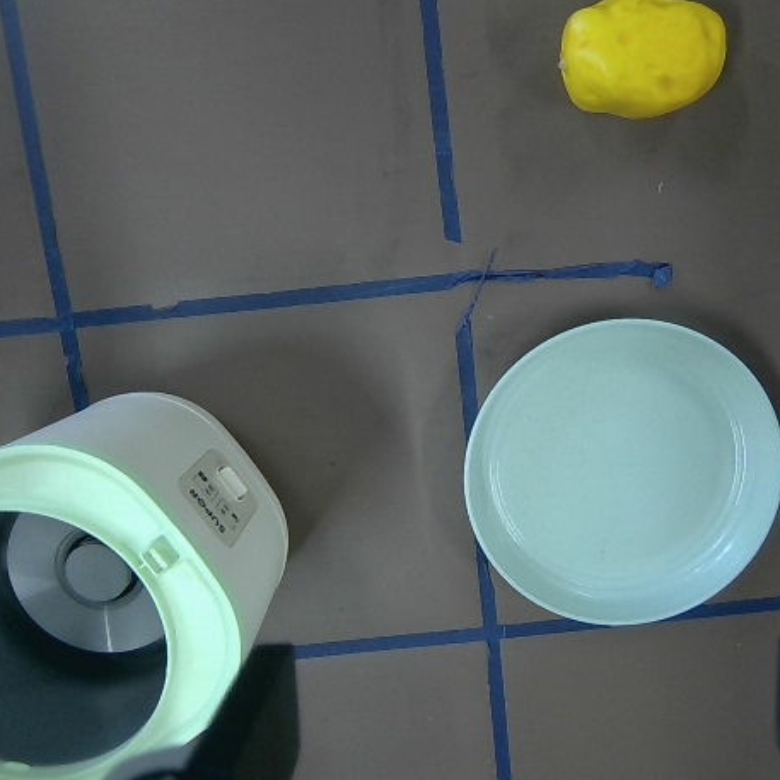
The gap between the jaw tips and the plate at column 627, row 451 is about 0.357 m.
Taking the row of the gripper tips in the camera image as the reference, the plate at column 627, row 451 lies above it.
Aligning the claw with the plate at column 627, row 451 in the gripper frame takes 0.085 m to the right and 0.032 m down.
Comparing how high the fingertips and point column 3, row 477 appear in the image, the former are lower.
